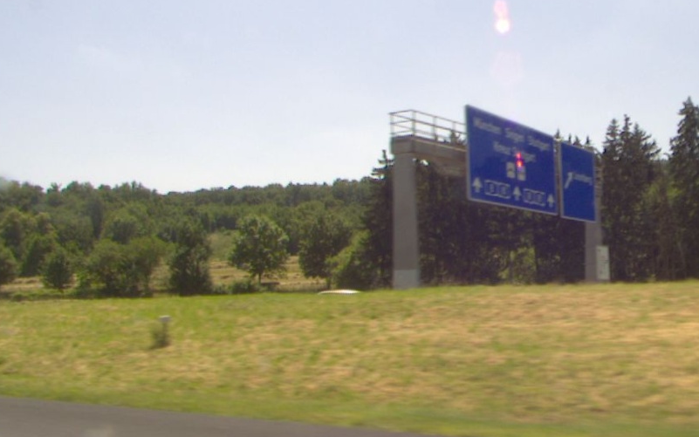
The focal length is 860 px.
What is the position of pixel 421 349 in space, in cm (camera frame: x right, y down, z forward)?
(150, 264, 1805)

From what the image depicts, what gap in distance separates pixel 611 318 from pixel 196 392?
8832 mm

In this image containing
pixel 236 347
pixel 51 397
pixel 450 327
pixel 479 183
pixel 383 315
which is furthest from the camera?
pixel 479 183

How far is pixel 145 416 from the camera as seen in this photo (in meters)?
13.1

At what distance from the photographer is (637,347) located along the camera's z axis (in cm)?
1488

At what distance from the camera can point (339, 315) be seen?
23477 millimetres

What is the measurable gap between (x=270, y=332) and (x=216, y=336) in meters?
1.49

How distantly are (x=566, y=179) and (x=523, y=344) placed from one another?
3018 centimetres

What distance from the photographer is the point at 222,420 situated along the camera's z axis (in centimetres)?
1235

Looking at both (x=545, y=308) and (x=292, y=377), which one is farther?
(x=545, y=308)

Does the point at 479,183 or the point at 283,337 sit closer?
the point at 283,337

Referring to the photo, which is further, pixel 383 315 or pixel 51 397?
pixel 383 315

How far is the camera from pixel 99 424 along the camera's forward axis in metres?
12.1

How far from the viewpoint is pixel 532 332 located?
1818 cm

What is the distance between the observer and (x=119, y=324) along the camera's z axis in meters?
27.4

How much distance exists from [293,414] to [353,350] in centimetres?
614

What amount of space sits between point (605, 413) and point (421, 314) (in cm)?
990

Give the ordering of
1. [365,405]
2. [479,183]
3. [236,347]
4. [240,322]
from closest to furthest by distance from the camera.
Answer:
[365,405]
[236,347]
[240,322]
[479,183]

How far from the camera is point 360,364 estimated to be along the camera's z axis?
1769 centimetres

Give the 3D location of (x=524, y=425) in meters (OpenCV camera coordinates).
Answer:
(2.28, 2.59, 10.89)

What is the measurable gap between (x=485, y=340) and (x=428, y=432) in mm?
7191

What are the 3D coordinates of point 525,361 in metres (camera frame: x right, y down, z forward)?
(3.24, 2.53, 15.51)

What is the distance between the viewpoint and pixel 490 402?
1408cm
